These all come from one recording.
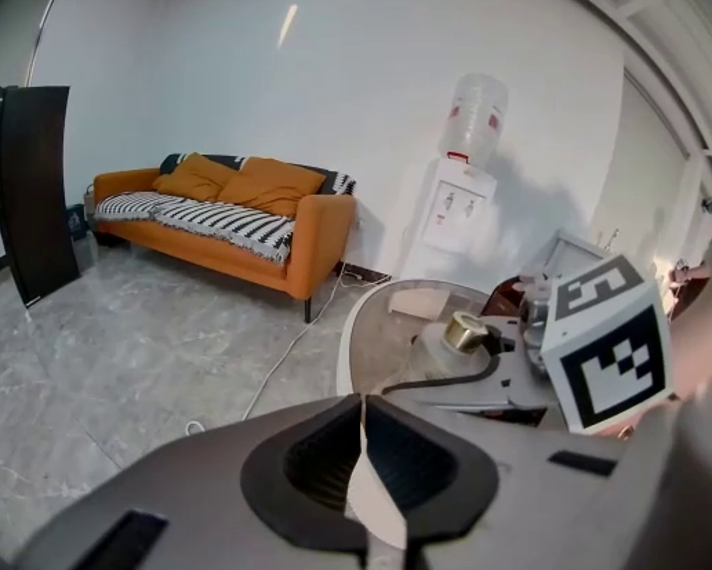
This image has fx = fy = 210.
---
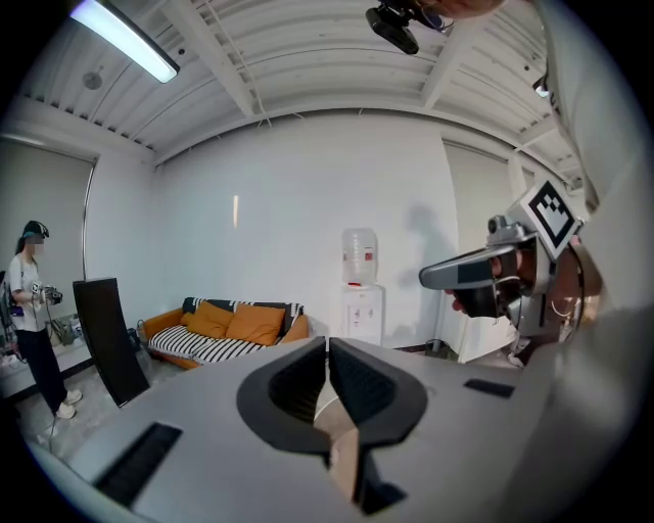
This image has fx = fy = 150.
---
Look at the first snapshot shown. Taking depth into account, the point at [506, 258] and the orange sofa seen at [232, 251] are 1.644 metres apart.
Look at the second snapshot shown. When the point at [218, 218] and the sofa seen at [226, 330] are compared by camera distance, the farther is the point at [218, 218].
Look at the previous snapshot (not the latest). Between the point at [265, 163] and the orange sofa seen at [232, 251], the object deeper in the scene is the point at [265, 163].
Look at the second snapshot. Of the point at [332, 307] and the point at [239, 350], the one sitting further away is the point at [332, 307].
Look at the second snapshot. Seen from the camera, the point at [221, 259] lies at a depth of 1.597 metres.
